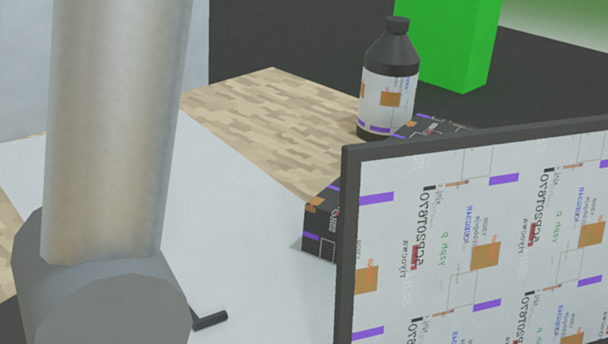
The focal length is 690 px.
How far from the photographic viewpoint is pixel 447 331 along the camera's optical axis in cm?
46.3

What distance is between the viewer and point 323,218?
620mm

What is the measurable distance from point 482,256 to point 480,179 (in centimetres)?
5.7

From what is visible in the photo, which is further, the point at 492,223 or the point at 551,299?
the point at 551,299

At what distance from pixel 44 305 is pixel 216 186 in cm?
48.6

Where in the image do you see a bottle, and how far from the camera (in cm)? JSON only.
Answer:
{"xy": [388, 82], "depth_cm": 84.1}

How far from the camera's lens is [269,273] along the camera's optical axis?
61.3 cm

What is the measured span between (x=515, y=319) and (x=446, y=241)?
0.10m

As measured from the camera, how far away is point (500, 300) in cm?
47.4

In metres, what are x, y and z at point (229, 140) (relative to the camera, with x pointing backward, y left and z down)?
(-0.860, 0.094, -0.040)

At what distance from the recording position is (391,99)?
0.85 metres

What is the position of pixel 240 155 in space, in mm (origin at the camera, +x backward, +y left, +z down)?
(-821, 76, -20)

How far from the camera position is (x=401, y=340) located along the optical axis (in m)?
0.45

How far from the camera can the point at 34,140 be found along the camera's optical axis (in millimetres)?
816

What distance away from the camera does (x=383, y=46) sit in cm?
83.7

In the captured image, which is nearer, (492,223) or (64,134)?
(64,134)

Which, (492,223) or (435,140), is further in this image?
(492,223)

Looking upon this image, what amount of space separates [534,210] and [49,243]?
1.031 ft
